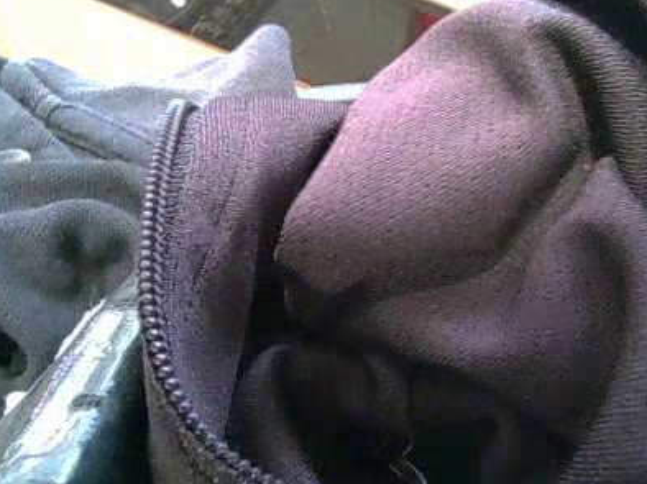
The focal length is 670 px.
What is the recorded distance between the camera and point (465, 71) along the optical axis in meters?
0.081

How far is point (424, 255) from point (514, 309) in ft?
0.039

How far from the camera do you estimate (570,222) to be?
0.074 meters

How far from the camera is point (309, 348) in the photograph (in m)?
0.080

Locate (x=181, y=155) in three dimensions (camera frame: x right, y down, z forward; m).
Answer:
(-0.015, -0.010, 0.075)

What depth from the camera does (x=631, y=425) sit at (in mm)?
63

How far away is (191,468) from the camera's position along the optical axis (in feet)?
0.211

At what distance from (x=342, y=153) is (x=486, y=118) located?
0.017m

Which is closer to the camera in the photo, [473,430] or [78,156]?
[473,430]

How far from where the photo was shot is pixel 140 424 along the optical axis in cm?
6.7

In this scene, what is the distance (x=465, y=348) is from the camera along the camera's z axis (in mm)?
73

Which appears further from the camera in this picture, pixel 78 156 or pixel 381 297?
pixel 78 156

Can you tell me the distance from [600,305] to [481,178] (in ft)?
0.063

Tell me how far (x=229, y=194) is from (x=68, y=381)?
0.081 feet

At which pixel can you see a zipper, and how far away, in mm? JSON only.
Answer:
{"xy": [158, 322], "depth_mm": 66}

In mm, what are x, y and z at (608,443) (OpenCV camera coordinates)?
(28, 20, 64)

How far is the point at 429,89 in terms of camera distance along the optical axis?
0.262 feet
